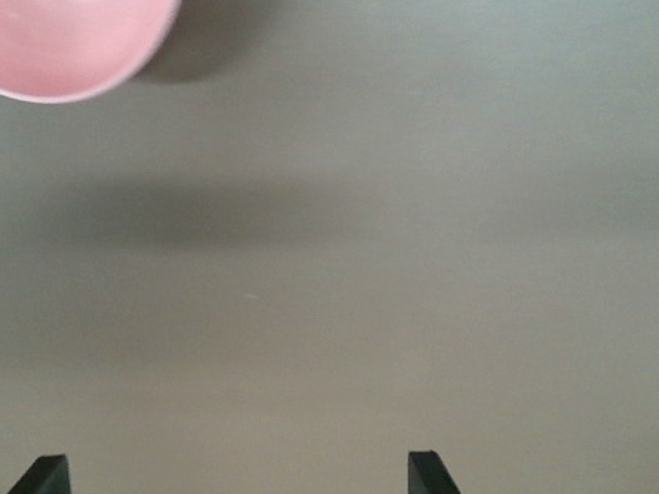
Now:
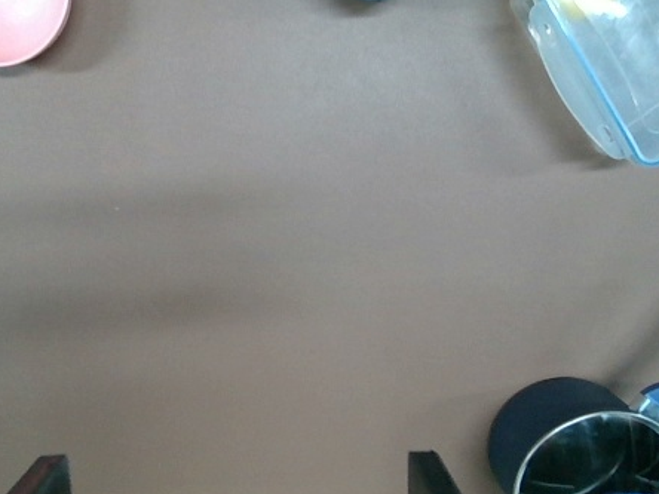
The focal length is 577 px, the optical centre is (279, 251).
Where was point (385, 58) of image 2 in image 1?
out of view
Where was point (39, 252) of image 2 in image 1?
[128, 350]
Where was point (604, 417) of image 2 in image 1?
out of view
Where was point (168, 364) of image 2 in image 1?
[310, 493]
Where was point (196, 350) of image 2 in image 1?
[352, 482]
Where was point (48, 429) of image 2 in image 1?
out of view
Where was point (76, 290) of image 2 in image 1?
[182, 399]
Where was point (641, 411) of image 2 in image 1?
out of view
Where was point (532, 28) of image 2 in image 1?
out of view
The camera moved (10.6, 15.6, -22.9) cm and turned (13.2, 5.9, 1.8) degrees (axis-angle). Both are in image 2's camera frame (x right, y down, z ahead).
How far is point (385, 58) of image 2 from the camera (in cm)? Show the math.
Same point in image 1: out of view, so can't triangulate
Depth ≈ 54.7 cm
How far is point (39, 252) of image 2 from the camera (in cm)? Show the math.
Same point in image 1: (128, 350)
Lens distortion: small
Without the rotation = (128, 350) rotated by (-13.2, -5.9, -1.8) degrees = (54, 508)
Disparity in y = 508 - 252 = 256 px
Pixels from centre = 508 - 251 = 257 px
Depth = (focal length × move down - pixels from centre × move ahead) / disparity = (577 × 15.6 - 257 × (-22.9)) / 256 = (9001.2 - (-5885.3)) / 256 = 14886.5 / 256 = 58.2 cm
